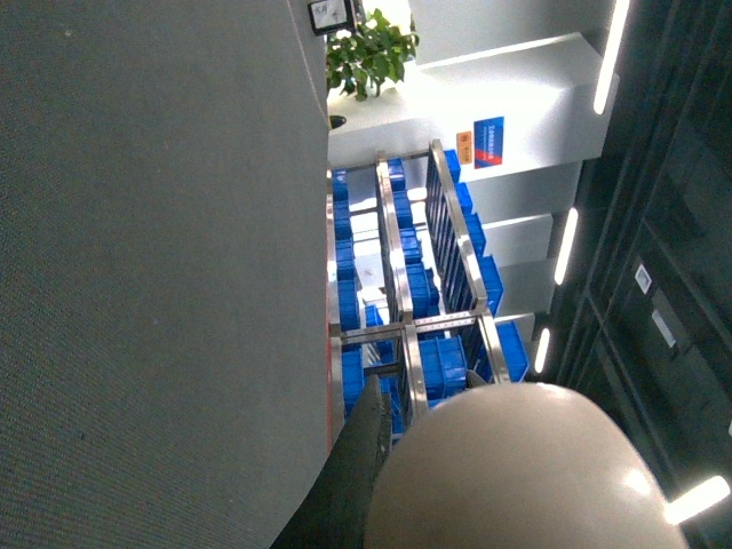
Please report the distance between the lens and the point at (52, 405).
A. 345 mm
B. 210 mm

B. 210 mm

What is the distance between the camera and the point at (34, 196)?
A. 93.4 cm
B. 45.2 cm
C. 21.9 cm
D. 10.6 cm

C. 21.9 cm

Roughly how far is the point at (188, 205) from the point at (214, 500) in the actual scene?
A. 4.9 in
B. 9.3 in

B. 9.3 in

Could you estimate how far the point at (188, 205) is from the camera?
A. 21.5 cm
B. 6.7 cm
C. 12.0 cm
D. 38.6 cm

D. 38.6 cm

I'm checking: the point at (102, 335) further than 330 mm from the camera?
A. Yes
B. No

B. No

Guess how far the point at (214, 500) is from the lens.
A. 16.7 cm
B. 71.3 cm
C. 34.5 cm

C. 34.5 cm

